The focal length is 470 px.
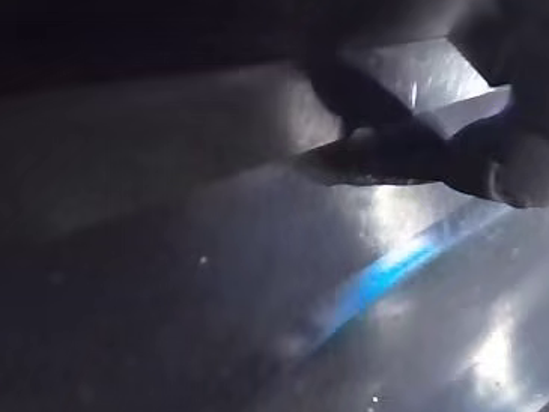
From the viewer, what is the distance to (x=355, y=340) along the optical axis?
0.366 feet

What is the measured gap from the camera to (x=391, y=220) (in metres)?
0.119

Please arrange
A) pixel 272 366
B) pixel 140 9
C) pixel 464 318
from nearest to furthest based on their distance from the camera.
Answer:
pixel 140 9, pixel 272 366, pixel 464 318

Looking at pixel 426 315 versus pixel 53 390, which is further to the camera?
pixel 426 315

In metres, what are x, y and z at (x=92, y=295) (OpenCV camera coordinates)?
(-0.029, 0.015, 0.077)

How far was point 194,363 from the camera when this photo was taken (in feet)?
0.288

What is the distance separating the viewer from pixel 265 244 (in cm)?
9.8

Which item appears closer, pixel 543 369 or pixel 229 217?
pixel 229 217

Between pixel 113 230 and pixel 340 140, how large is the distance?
5.5 centimetres

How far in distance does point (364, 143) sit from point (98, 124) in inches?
2.30

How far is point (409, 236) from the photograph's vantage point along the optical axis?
0.406 ft

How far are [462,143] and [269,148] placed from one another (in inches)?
1.54

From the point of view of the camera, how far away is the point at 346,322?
0.362ft

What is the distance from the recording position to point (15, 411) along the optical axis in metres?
0.069

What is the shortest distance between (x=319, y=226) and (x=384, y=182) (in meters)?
0.023

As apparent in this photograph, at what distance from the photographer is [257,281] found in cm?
9.7

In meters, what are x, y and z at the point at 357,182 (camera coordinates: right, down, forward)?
(0.020, -0.006, 0.113)

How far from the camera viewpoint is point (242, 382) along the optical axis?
0.093 m

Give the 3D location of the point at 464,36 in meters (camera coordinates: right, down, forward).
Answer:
(0.032, -0.029, 0.081)

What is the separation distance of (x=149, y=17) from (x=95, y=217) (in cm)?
3.2

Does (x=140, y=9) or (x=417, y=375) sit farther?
(x=417, y=375)

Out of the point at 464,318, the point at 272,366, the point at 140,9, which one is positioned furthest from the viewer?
the point at 464,318

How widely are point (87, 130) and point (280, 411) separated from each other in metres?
0.067
